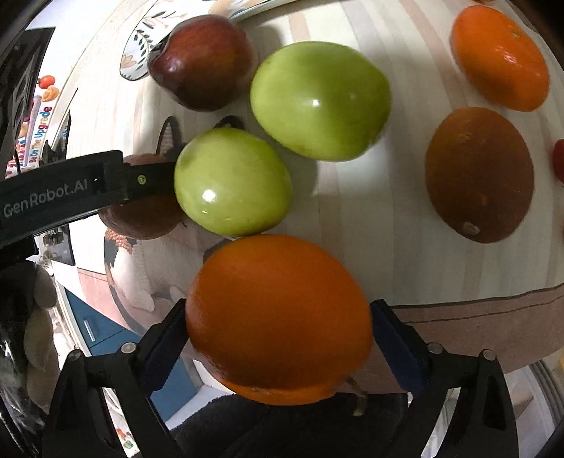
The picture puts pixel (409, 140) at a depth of 7cm.
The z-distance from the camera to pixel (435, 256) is 7cm.
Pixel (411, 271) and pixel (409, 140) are 5cm apart.
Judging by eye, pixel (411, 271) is 8cm from the camera.
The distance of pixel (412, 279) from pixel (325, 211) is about 4cm.
